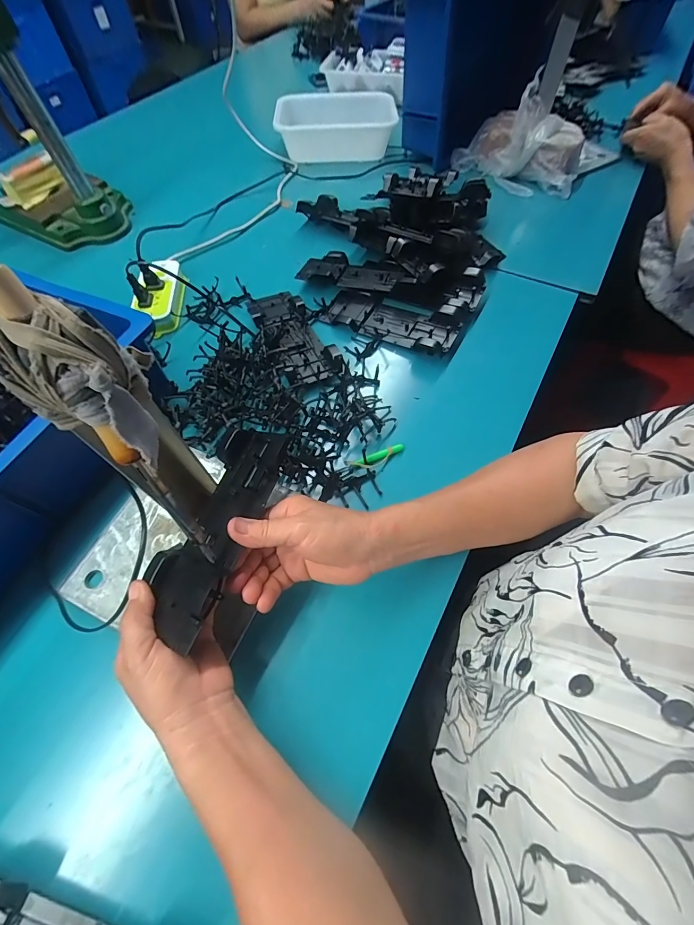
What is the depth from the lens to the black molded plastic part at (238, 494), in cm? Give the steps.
Edge pixels: (274, 433), (157, 636)
True span parallel to the image plane: about 20.2 cm
Apparent span = sqrt((274 - 157)^2 + (636 - 433)^2) = 234 px
Focal length: about 370 px
Distance from the camera = focal length * true span / apparent span = 370 * 20.2 / 234 = 31.9 cm
